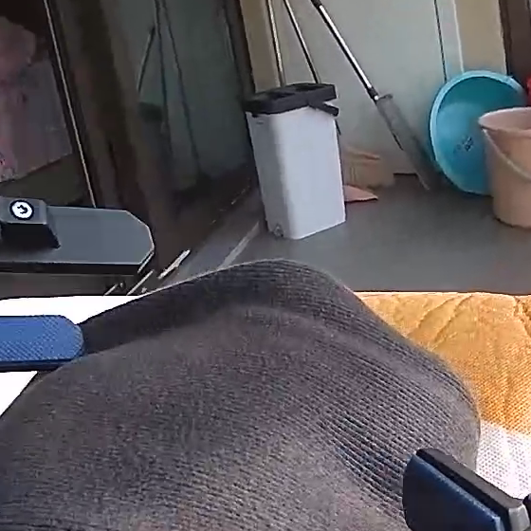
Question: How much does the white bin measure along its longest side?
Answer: 39.5 cm

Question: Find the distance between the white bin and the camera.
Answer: 173.7 cm

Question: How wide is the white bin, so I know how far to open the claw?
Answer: 22.1 cm

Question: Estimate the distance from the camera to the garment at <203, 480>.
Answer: 13.6 cm

